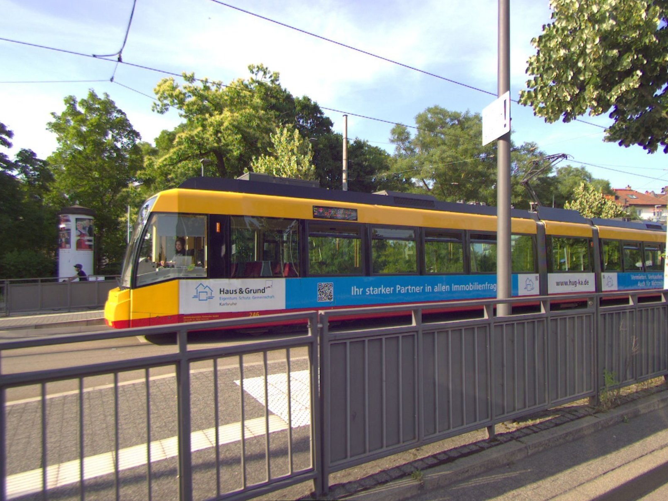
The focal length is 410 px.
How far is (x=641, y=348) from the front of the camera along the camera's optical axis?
4.30 m

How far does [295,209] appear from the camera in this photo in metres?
9.16

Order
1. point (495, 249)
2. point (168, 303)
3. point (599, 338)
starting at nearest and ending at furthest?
point (495, 249)
point (599, 338)
point (168, 303)

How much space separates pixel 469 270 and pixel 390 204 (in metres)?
3.20

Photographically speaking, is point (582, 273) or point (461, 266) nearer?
point (461, 266)

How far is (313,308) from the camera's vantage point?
9.27m

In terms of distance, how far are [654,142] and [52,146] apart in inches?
1091

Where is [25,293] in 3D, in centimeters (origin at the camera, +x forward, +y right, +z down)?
(1091, -849, 114)

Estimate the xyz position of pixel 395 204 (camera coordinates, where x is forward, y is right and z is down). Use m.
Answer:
(10.94, 1.61, -1.17)

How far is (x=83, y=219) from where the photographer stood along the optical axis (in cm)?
1850

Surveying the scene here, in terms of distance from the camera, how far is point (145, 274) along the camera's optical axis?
25.4 ft

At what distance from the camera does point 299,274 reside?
9057mm

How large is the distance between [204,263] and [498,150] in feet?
20.9

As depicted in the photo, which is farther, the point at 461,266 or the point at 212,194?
the point at 461,266

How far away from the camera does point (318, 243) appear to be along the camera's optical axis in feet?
40.2

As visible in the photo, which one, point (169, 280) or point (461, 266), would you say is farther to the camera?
point (461, 266)

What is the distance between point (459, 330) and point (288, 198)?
16.0ft

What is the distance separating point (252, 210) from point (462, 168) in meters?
24.2

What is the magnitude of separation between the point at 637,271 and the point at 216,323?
698 inches

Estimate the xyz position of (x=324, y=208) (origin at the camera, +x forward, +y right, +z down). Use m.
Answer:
(9.60, -0.23, -0.94)

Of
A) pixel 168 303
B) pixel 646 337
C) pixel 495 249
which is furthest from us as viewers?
pixel 168 303

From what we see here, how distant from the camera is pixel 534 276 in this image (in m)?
13.8

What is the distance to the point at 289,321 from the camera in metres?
8.93
